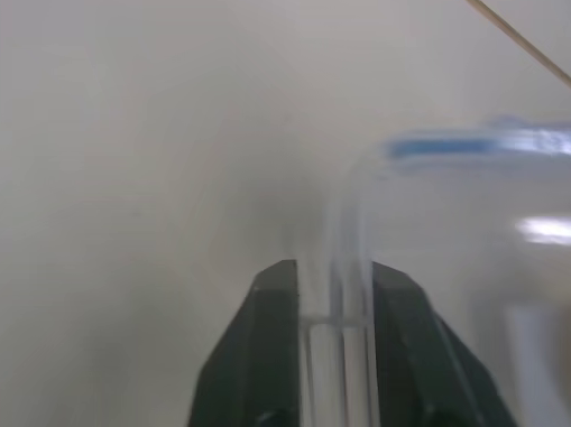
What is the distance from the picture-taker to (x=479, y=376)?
6.3 cm

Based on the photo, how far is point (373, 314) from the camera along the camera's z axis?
0.087m

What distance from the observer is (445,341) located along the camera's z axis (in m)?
0.067

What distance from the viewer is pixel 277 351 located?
65 millimetres

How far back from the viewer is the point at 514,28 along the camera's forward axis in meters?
0.202
